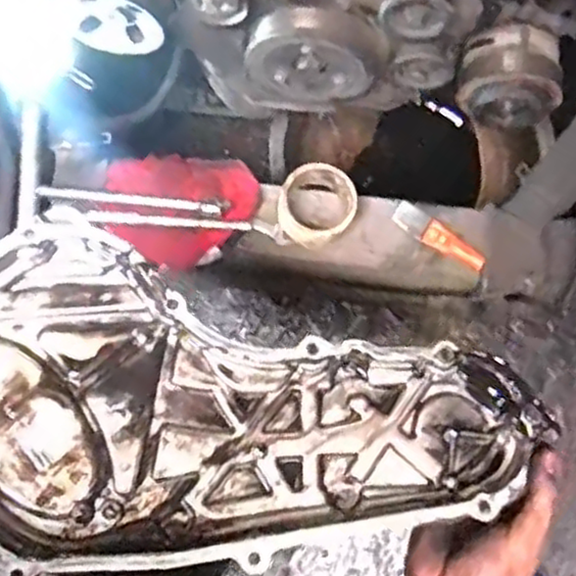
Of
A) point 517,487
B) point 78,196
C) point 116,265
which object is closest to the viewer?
point 517,487

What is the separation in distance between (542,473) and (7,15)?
77.7 centimetres

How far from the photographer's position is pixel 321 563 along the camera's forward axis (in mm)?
1371

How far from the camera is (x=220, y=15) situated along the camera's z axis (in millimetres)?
777

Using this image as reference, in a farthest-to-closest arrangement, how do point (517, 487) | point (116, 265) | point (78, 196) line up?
point (78, 196)
point (116, 265)
point (517, 487)

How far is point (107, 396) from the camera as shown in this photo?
0.525 metres

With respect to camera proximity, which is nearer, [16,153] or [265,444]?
[265,444]

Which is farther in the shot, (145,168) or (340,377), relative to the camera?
(145,168)

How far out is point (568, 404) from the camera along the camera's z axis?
4.705 ft

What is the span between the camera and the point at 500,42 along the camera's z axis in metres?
0.840

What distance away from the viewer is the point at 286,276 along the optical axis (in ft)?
2.989

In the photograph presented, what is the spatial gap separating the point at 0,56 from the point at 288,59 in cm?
35.8

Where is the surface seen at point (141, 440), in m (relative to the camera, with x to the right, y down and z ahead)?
(-0.104, 0.108, 0.519)

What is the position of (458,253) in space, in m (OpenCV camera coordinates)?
(0.209, -0.042, 0.891)

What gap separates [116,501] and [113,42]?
58.1cm

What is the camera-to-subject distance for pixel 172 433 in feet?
1.712

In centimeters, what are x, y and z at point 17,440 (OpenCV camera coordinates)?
(-19.0, 10.7, 51.3)

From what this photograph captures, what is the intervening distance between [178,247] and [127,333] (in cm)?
36.9

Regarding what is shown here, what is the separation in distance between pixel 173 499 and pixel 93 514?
5.5cm

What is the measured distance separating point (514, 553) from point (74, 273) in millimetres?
363

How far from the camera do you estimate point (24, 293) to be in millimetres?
543

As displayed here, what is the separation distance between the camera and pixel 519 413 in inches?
20.16

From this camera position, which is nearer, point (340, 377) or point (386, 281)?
point (340, 377)
